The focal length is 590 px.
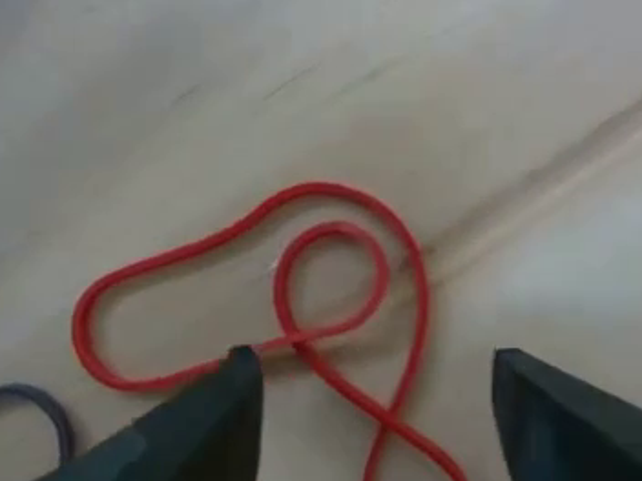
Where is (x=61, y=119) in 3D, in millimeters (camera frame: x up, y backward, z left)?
(25, -126, 55)

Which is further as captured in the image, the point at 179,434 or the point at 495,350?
the point at 495,350

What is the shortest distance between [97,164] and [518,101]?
86 mm

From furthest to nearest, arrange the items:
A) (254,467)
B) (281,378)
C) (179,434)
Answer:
1. (281,378)
2. (254,467)
3. (179,434)

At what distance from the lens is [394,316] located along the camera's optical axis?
0.117 meters

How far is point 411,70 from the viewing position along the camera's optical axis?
117 millimetres

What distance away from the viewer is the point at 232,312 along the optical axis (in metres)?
0.121

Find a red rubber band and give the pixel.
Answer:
[296, 341]

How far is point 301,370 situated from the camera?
0.119 metres

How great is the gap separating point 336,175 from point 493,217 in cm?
3.2

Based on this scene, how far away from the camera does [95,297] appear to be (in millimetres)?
124

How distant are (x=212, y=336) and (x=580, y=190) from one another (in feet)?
0.256

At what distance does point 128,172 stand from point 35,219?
2.3 centimetres

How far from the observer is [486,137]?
11.5 cm

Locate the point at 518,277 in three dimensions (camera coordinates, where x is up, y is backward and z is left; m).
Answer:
(-0.007, -0.114, -0.038)

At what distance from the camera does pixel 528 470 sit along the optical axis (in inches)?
3.52

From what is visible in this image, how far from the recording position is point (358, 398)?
0.115 m

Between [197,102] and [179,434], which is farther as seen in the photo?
[197,102]
